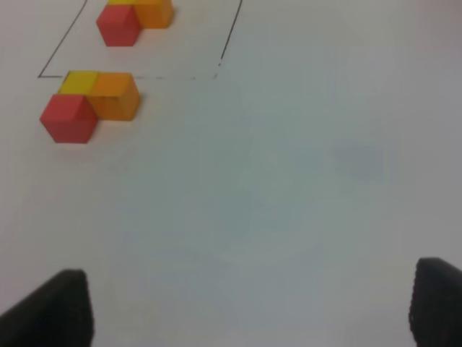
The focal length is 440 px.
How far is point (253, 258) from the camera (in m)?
0.392
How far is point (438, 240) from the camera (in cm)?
38.1
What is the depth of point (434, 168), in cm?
42.7
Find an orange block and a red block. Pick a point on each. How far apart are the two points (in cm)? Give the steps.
Orange block: at (114, 95), depth ≈ 49.0 cm
Red block: at (69, 119), depth ≈ 48.0 cm
Offset across the image ≈ 5.3 cm
Depth offset = 49.0 - 48.0 = 1.0 cm
Straight-line distance = √(offset across the image² + depth offset²) = √(5.3² + 1.0²) = 5.4 cm
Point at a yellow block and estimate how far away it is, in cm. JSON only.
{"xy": [79, 82], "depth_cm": 51.3}
